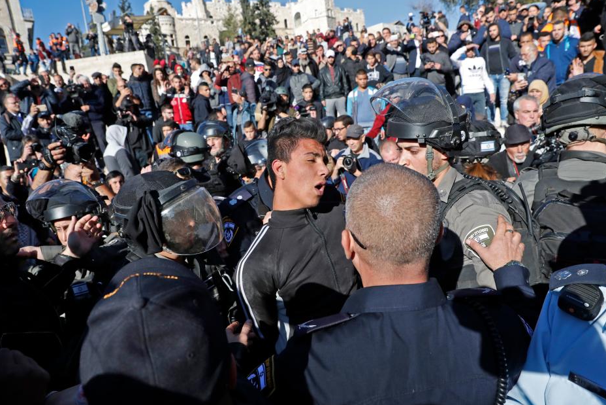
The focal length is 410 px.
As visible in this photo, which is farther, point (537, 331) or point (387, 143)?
point (387, 143)

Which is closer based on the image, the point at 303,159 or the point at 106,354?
the point at 106,354

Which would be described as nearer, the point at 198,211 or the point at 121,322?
the point at 121,322

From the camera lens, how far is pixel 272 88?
38.7 feet

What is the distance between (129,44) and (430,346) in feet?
79.1

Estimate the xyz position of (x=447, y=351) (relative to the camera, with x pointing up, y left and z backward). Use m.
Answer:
(-0.53, -0.52, -1.47)

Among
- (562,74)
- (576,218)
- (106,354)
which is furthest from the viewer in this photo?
(562,74)

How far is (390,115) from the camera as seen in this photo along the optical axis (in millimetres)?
3063

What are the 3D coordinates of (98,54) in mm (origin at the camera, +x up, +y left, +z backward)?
(9495, 13127, -26167)

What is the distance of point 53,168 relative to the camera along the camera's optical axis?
472cm

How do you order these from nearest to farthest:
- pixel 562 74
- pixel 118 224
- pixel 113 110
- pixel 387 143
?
pixel 118 224
pixel 387 143
pixel 562 74
pixel 113 110

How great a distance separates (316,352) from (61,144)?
4205 millimetres

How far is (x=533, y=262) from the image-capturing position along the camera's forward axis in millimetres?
2342

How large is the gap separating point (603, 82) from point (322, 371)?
2.78 meters

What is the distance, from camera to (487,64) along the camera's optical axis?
9.51m

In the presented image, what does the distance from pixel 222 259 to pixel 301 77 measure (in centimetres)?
934

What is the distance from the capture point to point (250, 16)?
41598mm

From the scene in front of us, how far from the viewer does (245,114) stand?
10.7m

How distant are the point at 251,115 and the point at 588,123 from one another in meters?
8.73

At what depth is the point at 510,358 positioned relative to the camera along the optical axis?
153 cm

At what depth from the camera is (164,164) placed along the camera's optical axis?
4541 millimetres

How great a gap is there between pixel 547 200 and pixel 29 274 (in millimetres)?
3240

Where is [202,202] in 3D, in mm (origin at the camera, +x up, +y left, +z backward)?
(0, 548, -2230)
